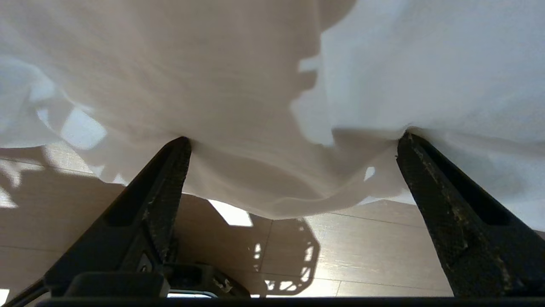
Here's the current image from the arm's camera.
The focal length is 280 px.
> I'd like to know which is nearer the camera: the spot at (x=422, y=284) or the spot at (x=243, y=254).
The spot at (x=243, y=254)
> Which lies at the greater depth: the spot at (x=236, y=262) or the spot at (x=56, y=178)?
The spot at (x=236, y=262)
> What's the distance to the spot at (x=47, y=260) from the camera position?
66.3cm
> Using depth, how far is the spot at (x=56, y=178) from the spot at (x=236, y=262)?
48.1cm
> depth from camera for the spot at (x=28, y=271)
66.3cm
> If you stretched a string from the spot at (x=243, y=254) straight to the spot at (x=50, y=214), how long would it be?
47.3cm
